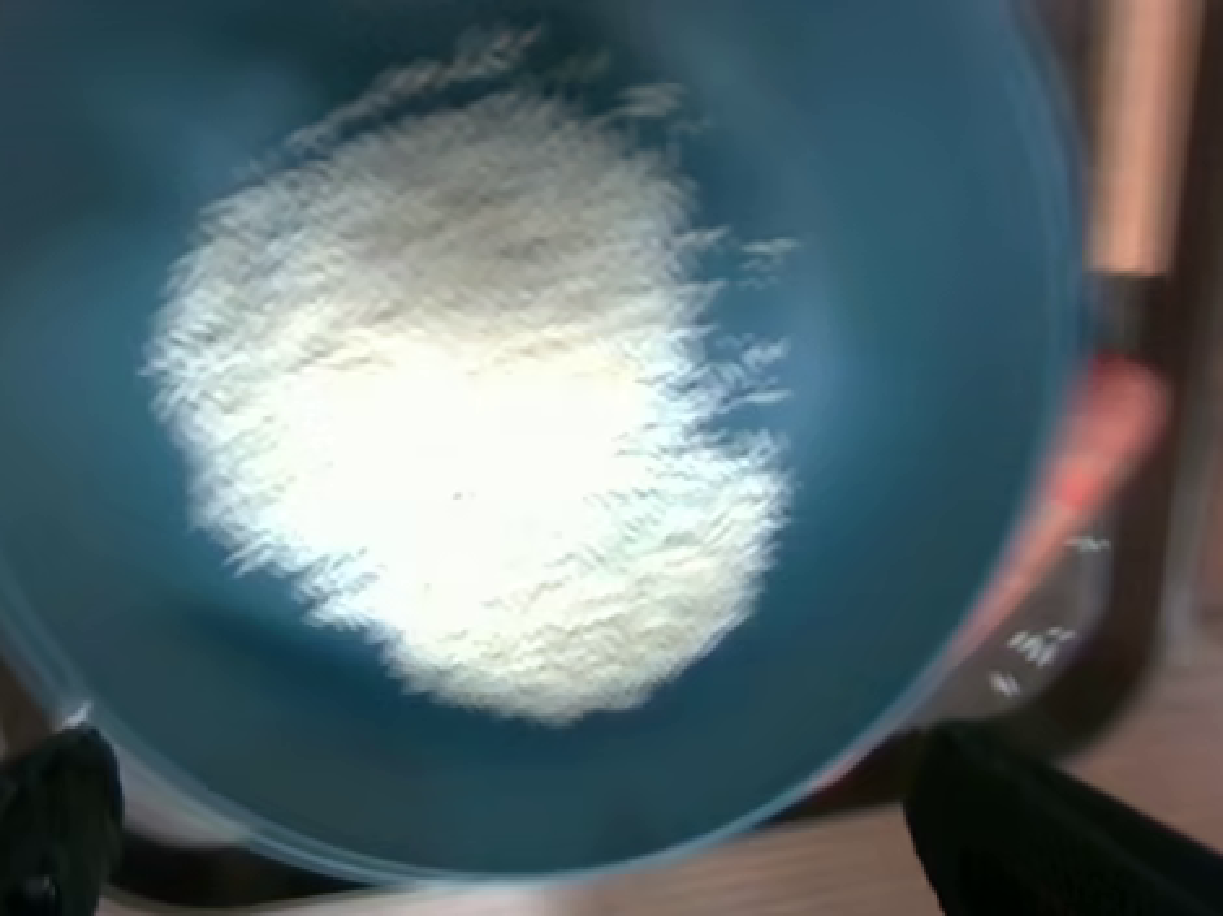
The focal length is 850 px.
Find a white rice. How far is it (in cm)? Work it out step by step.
Position in the image: (443, 394)
Endpoints: (357, 135), (584, 714)
Apparent size = √((584 - 357)² + (714 - 135)²) = 622 px
Physical size ≈ 13.9 cm
Depth = focal length · physical size / apparent size = 850 · 13.9 / 622 = 19.0 cm
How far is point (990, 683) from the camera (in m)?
0.23
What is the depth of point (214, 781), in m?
0.16
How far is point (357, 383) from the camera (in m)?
0.18
